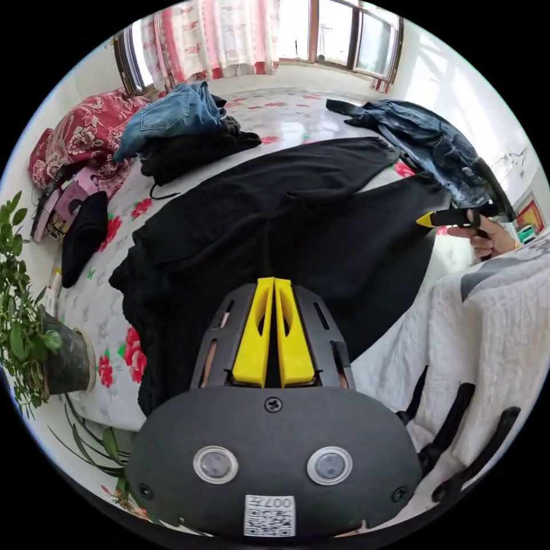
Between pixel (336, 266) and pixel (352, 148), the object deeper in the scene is pixel (352, 148).
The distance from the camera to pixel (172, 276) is 11 inches.
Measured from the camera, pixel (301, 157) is 16 inches away.
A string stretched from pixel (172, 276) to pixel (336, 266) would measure 12 inches.
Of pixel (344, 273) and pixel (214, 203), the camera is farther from pixel (214, 203).
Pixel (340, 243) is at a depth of 11 inches.
